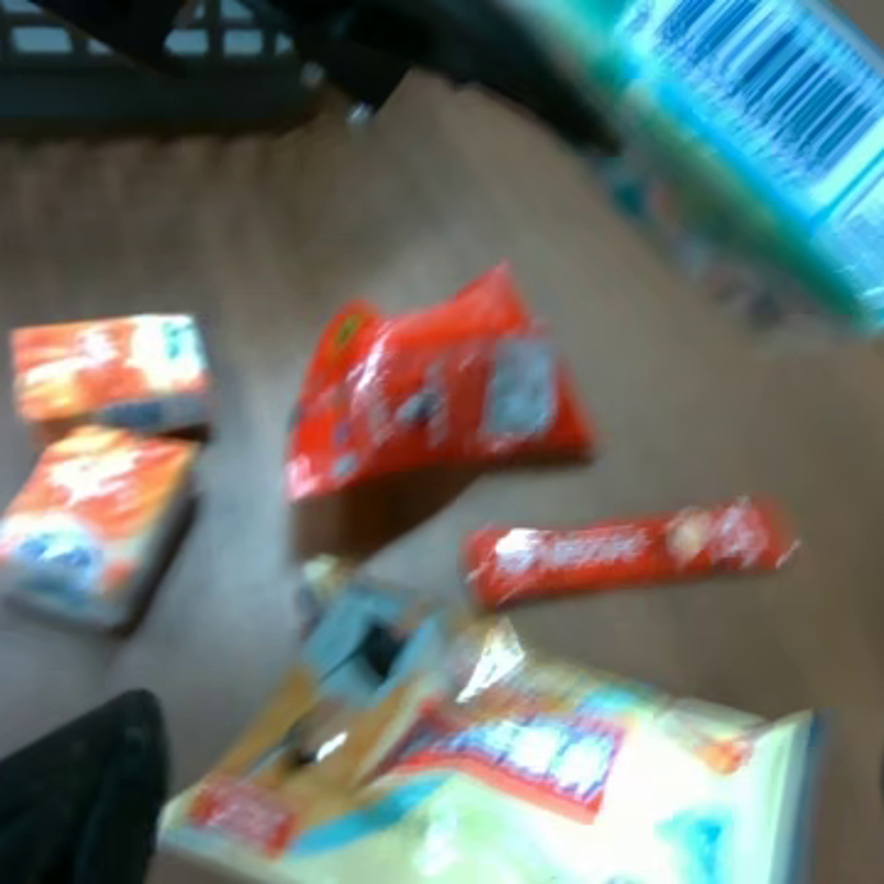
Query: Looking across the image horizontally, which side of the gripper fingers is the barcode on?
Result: right
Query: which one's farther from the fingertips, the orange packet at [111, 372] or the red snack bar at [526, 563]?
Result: the orange packet
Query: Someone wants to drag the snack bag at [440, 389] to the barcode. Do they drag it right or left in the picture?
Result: right
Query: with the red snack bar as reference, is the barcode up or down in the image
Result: up
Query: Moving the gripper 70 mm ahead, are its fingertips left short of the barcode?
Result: no
